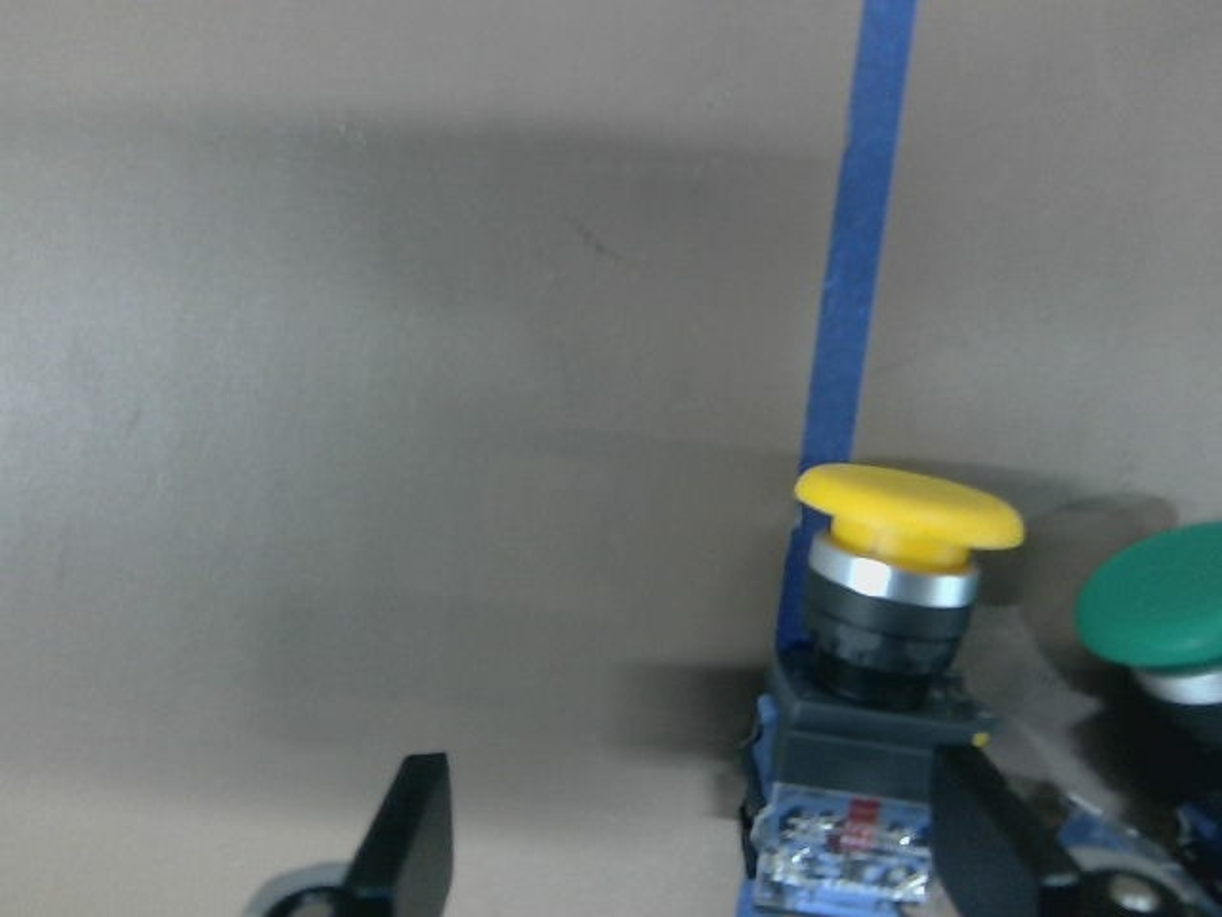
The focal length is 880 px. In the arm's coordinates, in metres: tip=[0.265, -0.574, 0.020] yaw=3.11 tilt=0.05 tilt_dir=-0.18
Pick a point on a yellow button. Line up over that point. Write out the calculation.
Yellow button: at (909, 520)
Where the gripper would land: (681, 722)
Offset right in the picture: about 0.036 m
Offset up in the picture: about 0.048 m
Picture right, in the arm's axes = (cos(yaw), sin(yaw)) = (cos(3.11), sin(3.11)) = (-1.000, 0.032)
Picture up, in the arm's axes = (-sin(yaw), cos(yaw)) = (-0.032, -1.000)
Move = offset right * picture right + offset up * picture up = 0.036 * (-1.000, 0.032) + 0.048 * (-0.032, -1.000) = (-0.038, -0.047) m
Goal = tip + move = (0.265, -0.574) + (-0.038, -0.047) = (0.227, -0.621) m
Length of the move = sqrt((-0.038)^2 + (-0.047)^2) = 0.060 m
Lined up already (within 0.02 m)? 0.060 >= 0.02, so no
